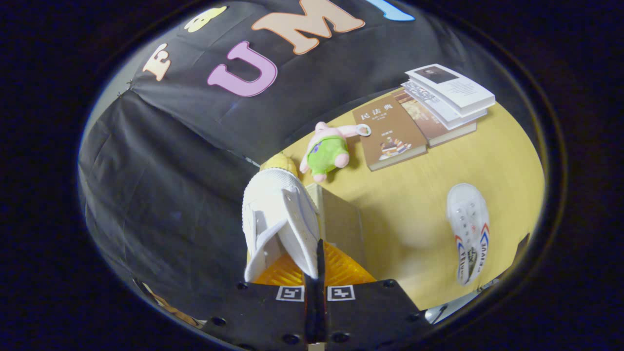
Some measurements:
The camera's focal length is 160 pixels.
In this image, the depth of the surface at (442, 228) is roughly 0.24 metres.
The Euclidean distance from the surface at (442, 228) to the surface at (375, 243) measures 0.16 metres.
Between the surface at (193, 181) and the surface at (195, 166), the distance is 0.10 metres.
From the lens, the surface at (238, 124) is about 0.77 metres away.
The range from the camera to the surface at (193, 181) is 0.69 metres.
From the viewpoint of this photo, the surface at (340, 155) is 0.41 metres away.
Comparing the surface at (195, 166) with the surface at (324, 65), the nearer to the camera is the surface at (324, 65).
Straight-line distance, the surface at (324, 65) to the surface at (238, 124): 0.57 metres.
